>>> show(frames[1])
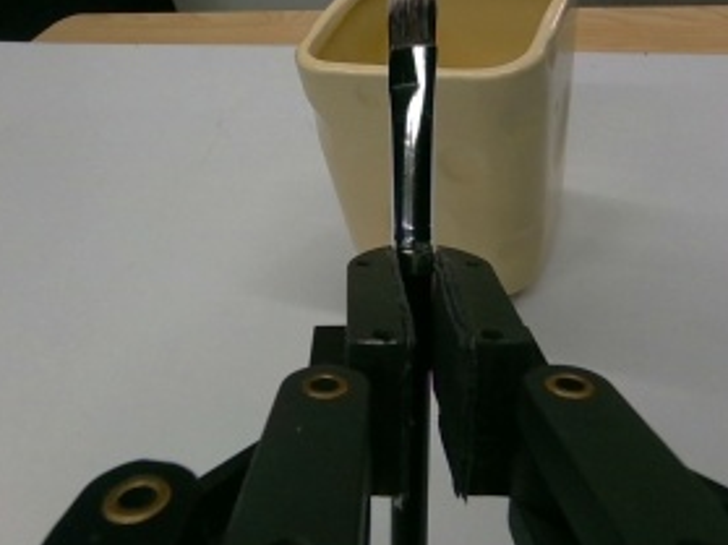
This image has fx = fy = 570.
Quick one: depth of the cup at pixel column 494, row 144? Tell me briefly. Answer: Roughly 6.7 inches from the viewpoint.
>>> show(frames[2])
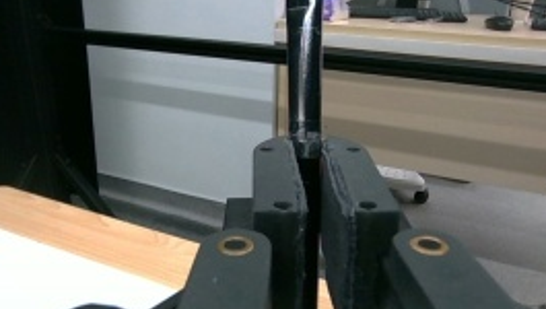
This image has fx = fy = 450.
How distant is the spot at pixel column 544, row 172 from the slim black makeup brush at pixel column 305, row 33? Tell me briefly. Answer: It comes to 51.5 inches.
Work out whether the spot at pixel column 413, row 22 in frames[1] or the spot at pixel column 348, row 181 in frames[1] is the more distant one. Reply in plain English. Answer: The spot at pixel column 348, row 181 in frames[1], by depth.
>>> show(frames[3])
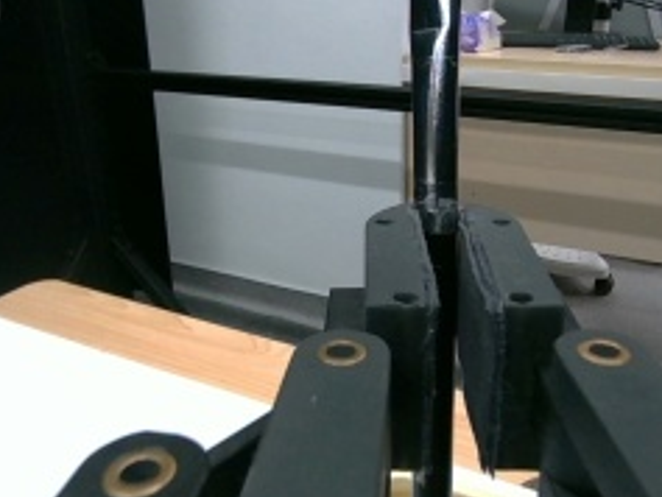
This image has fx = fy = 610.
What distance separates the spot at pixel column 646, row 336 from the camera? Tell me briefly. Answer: About 61.5 inches.
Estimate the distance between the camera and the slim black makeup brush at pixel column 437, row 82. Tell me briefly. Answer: Somewhere near 3.8 inches.
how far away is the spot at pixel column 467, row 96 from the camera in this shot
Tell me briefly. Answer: Depth: 39.4 inches.
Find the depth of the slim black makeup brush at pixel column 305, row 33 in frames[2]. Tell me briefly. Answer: Maybe 3.8 inches.
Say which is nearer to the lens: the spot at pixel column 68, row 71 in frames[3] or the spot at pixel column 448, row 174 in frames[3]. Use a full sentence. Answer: The spot at pixel column 448, row 174 in frames[3] is closer to the camera.
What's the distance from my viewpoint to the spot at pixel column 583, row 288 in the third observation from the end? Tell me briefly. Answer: About 9.1 inches from the camera.
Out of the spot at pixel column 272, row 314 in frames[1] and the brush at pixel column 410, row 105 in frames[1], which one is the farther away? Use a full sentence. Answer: The more distant is the spot at pixel column 272, row 314 in frames[1].
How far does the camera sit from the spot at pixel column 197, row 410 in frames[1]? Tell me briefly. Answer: Looks like 9.2 inches.
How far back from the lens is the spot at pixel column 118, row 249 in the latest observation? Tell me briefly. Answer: Somewhere near 65.1 inches.
